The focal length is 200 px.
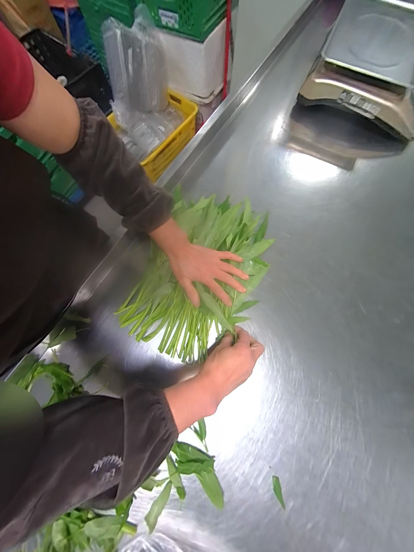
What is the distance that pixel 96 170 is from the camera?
28.4 cm

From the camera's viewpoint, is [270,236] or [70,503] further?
[270,236]

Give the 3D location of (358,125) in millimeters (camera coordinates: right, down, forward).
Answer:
(440, -437, 571)

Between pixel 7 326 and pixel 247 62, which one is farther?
pixel 247 62

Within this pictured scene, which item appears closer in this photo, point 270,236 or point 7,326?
point 7,326

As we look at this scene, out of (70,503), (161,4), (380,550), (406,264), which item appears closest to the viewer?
(70,503)

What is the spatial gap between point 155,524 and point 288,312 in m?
0.446

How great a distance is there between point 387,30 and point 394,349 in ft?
3.246

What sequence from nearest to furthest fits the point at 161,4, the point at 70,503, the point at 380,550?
the point at 70,503 → the point at 380,550 → the point at 161,4

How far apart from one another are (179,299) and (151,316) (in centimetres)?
6.3

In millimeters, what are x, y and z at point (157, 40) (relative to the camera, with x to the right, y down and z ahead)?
(-260, -1236, 1034)

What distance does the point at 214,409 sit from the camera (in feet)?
0.919

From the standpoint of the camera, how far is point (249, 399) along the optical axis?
38.7 centimetres

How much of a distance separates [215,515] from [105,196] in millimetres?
582

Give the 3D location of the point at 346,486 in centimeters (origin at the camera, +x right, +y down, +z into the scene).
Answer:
(24.6, 37.1, 34.8)

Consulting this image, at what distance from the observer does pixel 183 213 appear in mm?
444

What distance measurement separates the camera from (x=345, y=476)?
0.353 meters

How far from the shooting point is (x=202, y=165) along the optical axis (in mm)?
538

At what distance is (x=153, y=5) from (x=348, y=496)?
1.805 m

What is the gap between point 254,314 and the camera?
42.8cm

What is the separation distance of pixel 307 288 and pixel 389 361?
217 millimetres

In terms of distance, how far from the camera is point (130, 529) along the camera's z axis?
33.3 centimetres

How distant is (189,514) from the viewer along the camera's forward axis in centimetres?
34.7
